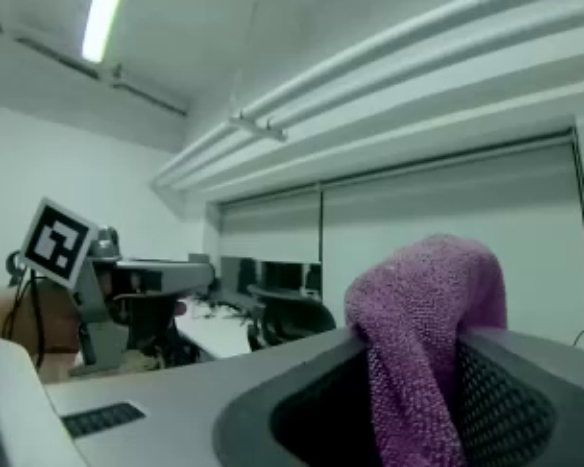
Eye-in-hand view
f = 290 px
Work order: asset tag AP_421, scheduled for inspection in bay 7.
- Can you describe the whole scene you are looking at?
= You are in an indoor room with pale walls, white pipes running along the upper wall and window blinds pulled down. In the foreground, a purple textured cloth hangs over the rim of a dark opening with mesh-like sides in a grey surface. Further back there is a white desk with a dark chair, and on the left some equipment with a black-and-white square marker.
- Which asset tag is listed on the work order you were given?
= AP_421
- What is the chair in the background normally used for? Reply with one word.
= Sitting
- How far apart, point to point, are pixel (444, 39) and pixel (262, 185) in cm? A rough figure will do. Number only.
= 194
- distance camera the cloth at (419, 350)
Measure in cm. A rough figure will do. Number only.
= 9
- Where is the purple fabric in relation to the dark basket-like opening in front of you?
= The purple fabric is draped over the edge of the dark opening and hangs down into it.
